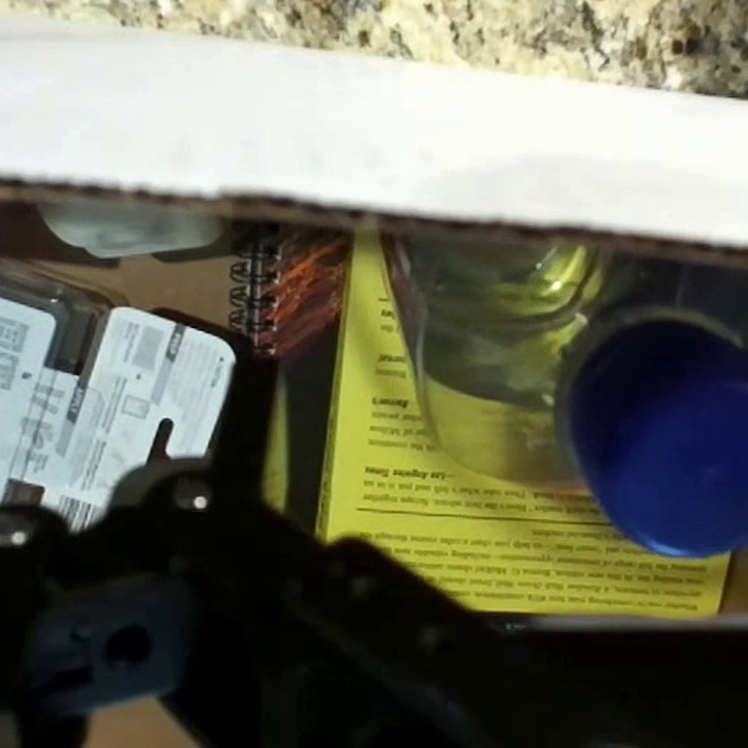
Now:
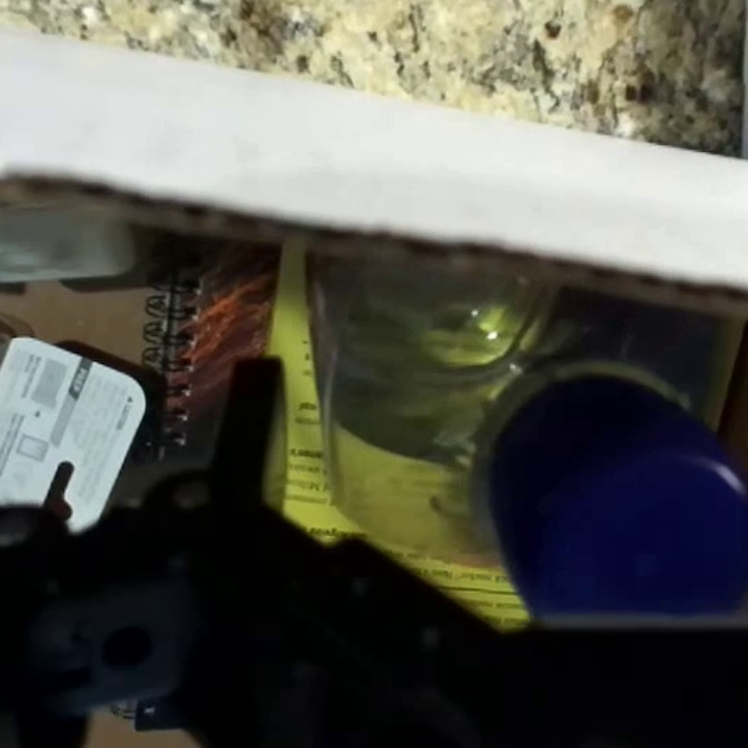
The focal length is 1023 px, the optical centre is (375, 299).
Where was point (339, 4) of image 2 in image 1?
out of view
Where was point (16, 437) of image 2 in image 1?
[120, 398]
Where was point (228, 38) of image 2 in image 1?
[293, 18]
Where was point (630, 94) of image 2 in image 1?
[676, 48]
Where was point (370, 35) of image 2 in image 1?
[426, 7]
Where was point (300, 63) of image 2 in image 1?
[362, 37]
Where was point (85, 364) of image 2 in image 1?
[179, 329]
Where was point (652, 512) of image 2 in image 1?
[711, 432]
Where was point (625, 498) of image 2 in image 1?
[688, 421]
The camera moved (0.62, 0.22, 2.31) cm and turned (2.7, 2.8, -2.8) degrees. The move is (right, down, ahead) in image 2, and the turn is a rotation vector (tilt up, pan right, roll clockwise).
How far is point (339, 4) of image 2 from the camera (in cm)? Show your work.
In image 1: out of view, so can't triangulate
Depth by eye ≈ 31.4 cm
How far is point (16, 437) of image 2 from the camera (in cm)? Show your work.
In image 1: (120, 398)
Lens distortion: small
With the camera's turn undone = (120, 398) rotated by (-2.7, -2.8, 2.8) degrees = (59, 435)
Shift in x = 59 − 16 = 43 px
Pixels from centre = 59 − 375 = -316 px
Depth = (focal length × move right − pixels from centre × move ahead) ÷ shift = (1023 × 0.62 − (-316) × 2.31) ÷ 43 = (634.26 − (-729.96)) ÷ 43 = 1364.22 ÷ 43 = 31.7 cm
